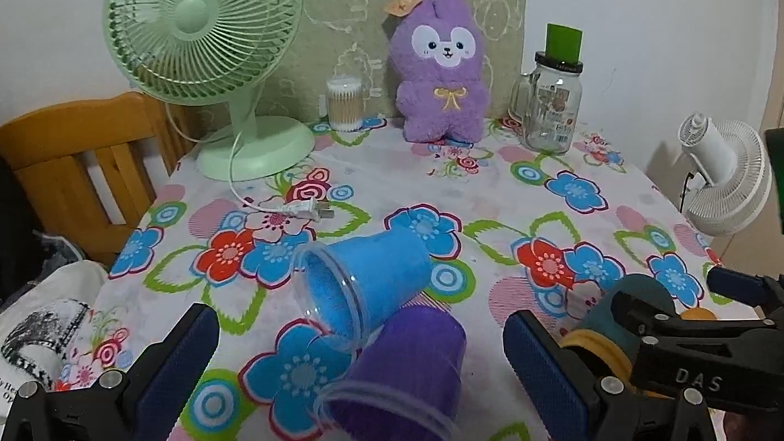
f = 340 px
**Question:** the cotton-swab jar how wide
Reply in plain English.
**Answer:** Measured across, the cotton-swab jar comes to 5.5 centimeters.

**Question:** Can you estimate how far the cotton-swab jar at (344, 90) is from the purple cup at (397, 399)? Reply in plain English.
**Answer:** The segment joining the purple cup at (397, 399) and the cotton-swab jar at (344, 90) has a length of 44.0 centimeters.

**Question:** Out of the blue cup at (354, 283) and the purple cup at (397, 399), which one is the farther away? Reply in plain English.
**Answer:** For the blue cup at (354, 283) versus the purple cup at (397, 399), the deeper object is the blue cup.

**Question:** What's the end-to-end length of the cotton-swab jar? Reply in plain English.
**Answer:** The object referred to as the cotton-swab jar is roughly 8.7 centimeters long.

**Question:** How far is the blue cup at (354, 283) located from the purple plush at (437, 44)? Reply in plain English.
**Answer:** The real-world distance between the blue cup at (354, 283) and the purple plush at (437, 44) is approximately 36.6 centimeters.

